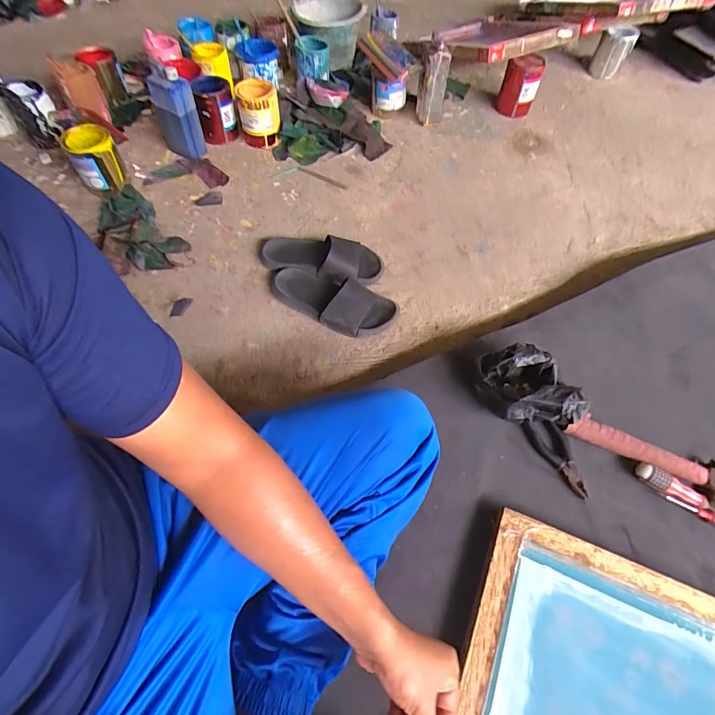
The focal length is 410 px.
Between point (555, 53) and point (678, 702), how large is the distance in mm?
1692

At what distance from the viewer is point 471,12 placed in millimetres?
1314

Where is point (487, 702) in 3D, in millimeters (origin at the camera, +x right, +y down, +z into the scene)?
(164, 438, 523)

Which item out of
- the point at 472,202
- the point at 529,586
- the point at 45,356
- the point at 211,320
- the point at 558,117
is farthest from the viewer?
the point at 558,117

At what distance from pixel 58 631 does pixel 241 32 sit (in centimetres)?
131.6

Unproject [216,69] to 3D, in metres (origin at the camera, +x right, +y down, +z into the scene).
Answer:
(-0.362, -0.740, 1.061)

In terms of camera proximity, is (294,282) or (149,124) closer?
(294,282)

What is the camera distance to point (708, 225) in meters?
1.02

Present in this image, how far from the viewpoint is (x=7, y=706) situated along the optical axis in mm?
275

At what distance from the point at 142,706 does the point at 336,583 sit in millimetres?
224

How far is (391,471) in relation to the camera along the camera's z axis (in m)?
0.55

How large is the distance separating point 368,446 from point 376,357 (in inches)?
12.41

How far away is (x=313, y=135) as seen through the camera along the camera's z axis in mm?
1073

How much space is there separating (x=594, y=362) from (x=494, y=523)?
0.38 m

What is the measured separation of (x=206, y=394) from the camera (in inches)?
14.69

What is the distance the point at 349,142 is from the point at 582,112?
73.2 cm

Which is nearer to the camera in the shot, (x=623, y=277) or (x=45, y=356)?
(x=45, y=356)

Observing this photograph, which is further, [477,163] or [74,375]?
[477,163]

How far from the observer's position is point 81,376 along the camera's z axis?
0.895 ft

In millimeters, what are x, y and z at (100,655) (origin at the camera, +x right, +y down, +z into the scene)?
(-217, 252, 348)

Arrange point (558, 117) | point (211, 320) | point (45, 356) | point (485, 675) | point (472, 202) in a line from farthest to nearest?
point (558, 117) > point (472, 202) > point (211, 320) > point (485, 675) > point (45, 356)

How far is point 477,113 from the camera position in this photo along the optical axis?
1229 millimetres

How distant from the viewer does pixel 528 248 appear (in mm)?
989
